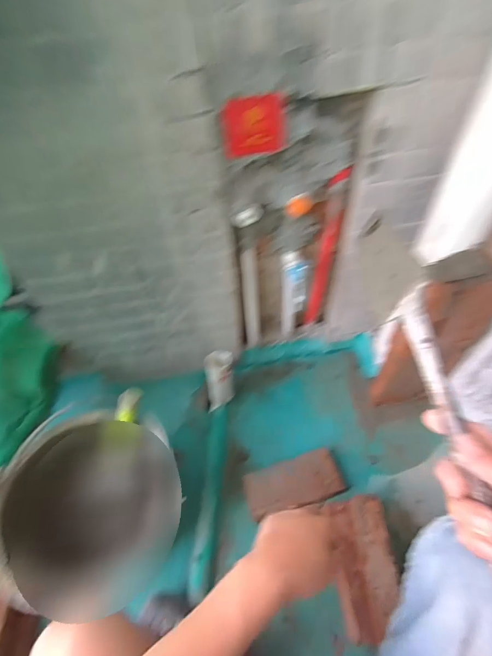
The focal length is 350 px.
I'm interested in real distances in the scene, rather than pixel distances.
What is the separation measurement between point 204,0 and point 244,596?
625 millimetres

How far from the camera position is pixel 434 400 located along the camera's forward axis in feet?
0.979

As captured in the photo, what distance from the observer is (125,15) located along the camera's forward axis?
0.392 meters

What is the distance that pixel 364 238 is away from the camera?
1.340 feet

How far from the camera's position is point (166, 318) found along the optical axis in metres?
0.800

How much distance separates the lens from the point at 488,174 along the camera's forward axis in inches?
19.88

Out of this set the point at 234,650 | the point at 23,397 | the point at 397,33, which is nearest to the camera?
the point at 234,650

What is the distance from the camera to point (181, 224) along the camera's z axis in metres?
0.609

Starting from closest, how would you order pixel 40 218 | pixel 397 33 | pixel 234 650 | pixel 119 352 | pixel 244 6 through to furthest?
pixel 234 650 → pixel 244 6 → pixel 397 33 → pixel 40 218 → pixel 119 352

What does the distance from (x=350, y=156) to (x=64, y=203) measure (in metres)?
0.479

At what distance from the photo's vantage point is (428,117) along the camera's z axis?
529 millimetres

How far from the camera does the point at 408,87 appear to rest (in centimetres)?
50.4

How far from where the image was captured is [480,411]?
0.760 meters

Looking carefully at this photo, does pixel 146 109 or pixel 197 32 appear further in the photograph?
pixel 146 109

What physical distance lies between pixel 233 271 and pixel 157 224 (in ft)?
0.603

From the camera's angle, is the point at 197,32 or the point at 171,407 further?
the point at 171,407

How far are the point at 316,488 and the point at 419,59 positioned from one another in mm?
798

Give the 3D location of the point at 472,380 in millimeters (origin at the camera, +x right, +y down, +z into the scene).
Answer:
(506, 117, 783)

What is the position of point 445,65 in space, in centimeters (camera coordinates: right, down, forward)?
(27.3, -35.8, 47.8)

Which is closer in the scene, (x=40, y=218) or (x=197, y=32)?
(x=197, y=32)

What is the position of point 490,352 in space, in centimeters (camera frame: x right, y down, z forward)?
(50.6, 5.0, 72.7)

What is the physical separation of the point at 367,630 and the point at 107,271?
30.56 inches

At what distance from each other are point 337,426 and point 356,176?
0.628 m
